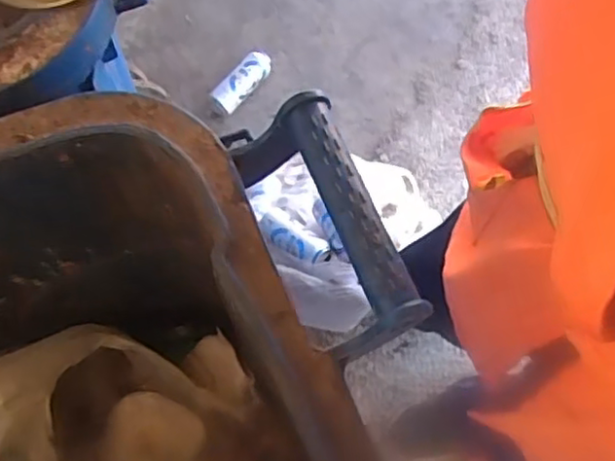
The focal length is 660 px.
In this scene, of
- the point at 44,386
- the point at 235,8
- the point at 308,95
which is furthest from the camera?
the point at 235,8

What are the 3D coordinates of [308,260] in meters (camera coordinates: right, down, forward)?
(0.003, 0.056, 1.241)

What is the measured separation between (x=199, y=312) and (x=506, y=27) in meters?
1.148

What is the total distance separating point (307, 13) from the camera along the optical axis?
156.9 centimetres

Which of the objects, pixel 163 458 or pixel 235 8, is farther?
pixel 235 8

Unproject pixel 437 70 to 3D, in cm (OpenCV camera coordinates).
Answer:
(30.3, -37.4, 153.2)

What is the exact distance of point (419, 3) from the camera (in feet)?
5.173

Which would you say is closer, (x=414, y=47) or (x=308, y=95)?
(x=308, y=95)

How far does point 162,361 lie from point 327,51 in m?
1.046

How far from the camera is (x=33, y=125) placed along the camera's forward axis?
43.0cm

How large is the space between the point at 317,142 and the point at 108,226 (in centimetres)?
23.1

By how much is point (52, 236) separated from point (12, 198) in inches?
2.98

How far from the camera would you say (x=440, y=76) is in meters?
1.528

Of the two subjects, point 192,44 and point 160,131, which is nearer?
point 160,131

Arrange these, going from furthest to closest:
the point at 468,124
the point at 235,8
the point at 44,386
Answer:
1. the point at 235,8
2. the point at 468,124
3. the point at 44,386

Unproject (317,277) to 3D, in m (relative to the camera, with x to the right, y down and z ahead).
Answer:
(0.019, 0.086, 1.198)

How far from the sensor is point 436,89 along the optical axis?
1515 mm

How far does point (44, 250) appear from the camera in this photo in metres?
0.549

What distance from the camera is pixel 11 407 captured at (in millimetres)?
575

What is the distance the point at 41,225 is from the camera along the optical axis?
509 millimetres

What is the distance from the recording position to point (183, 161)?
0.422 meters

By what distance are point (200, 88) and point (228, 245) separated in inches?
45.32

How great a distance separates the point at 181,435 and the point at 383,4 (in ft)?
4.001
